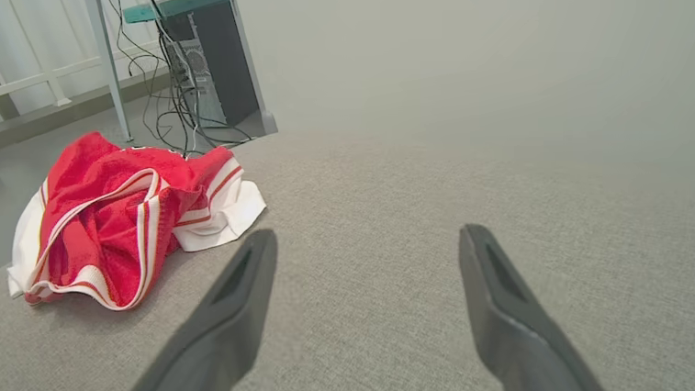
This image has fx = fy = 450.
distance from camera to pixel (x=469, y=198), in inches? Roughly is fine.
14 in
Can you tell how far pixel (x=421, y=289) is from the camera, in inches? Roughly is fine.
11 in
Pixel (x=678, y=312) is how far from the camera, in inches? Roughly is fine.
9 in
